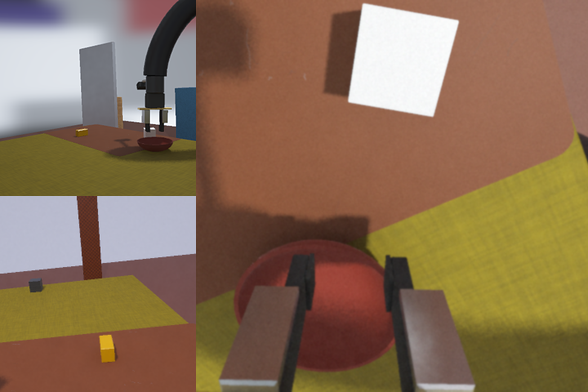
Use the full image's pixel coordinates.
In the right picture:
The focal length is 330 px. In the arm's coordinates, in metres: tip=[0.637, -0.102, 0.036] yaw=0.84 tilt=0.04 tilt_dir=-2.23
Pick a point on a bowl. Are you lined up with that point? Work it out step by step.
Bowl: pixel (338, 306)
Spot straight below the gripper: (353, 223)
Error right in the picture ≈ -0.010 m
Error up in the picture ≈ -0.072 m
Picture right, in the arm's axes = (cos(yaw), sin(yaw)) = (cos(0.84), sin(0.84)) = (0.667, 0.745)
Picture up, in the arm's axes = (-sin(yaw), cos(yaw)) = (-0.745, 0.667)
Move = error right * picture right + error up * picture up = -0.010 * (0.667, 0.745) + (-0.072) * (-0.745, 0.667) = (0.047, -0.055) m
Target = tip + move = (0.637, -0.102) + (0.047, -0.055) = (0.684, -0.157) m
Distance to move = sqrt(0.047^2 + (-0.055)^2) = 0.072 m
Lined up (within 0.02 m)? 0.072 >= 0.02, so no
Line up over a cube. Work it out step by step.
Cube: pixel (400, 60)
Spot straight below the gripper: (353, 223)
Error right in the picture ≈ 0.020 m
Error up in the picture ≈ 0.105 m
Picture right, in the arm's axes = (cos(yaw), sin(yaw)) = (cos(0.84), sin(0.84)) = (0.667, 0.745)
Picture up, in the arm's axes = (-sin(yaw), cos(yaw)) = (-0.745, 0.667)
Move = error right * picture right + error up * picture up = 0.020 * (0.667, 0.745) + 0.105 * (-0.745, 0.667) = (-0.065, 0.085) m
Target = tip + move = (0.637, -0.102) + (-0.065, 0.085) = (0.572, -0.017) m
Distance to move = sqrt((-0.065)^2 + 0.085^2) = 0.107 m
Lined up before moving (within 0.02 m)? 0.107 >= 0.02, so no
